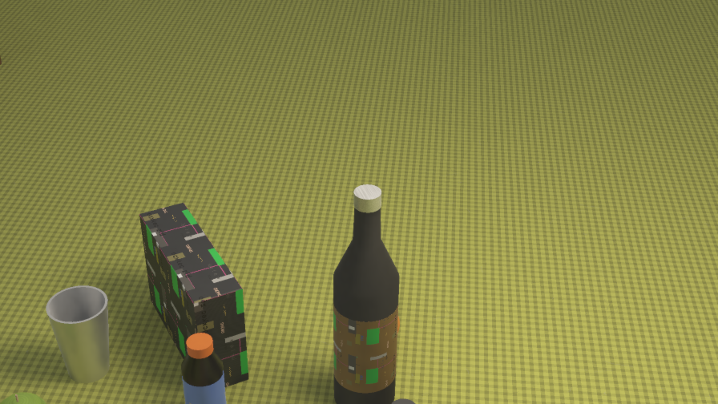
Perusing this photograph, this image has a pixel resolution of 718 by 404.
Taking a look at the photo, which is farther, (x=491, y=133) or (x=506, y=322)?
(x=491, y=133)

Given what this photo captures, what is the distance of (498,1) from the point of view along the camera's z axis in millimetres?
2332

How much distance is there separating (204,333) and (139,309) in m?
0.254

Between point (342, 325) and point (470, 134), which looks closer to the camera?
point (342, 325)

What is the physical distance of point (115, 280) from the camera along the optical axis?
1.442 metres

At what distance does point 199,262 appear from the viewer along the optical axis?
123.4 cm

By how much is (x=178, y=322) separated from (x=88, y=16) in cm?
117.8

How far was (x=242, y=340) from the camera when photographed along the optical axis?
1.234m

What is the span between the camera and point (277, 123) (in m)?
1.833

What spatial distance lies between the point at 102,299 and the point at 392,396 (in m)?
0.380

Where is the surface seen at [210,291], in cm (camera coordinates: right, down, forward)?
(-17.6, 10.6, 118.7)

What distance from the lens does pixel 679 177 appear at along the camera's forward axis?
1.690 metres

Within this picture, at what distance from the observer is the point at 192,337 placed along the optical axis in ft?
3.809

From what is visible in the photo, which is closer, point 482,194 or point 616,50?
point 482,194

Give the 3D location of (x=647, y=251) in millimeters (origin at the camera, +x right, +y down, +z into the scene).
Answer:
(434, 74, 1513)

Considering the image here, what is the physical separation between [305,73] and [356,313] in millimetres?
960

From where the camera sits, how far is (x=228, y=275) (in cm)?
121.3
